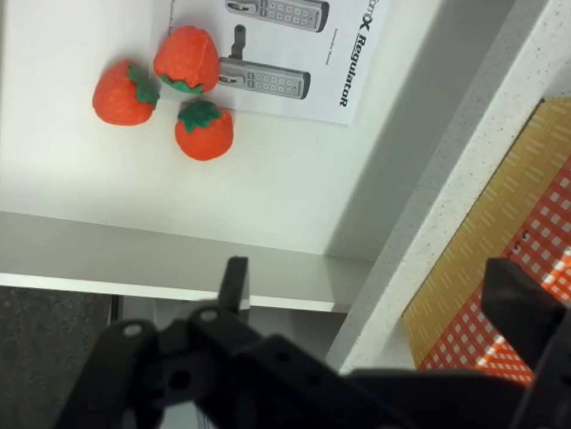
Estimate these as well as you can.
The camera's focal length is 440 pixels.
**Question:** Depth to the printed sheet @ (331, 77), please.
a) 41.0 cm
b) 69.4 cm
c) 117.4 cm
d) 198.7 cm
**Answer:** a

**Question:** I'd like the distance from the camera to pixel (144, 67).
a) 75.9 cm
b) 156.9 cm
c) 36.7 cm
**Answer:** c

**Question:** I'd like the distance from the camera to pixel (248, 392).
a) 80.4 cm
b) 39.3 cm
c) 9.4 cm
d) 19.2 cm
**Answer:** c

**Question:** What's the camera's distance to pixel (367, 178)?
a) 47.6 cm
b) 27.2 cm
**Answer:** a

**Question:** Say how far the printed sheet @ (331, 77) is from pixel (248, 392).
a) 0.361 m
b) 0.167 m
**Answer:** a

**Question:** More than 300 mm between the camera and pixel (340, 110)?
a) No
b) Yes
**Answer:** b

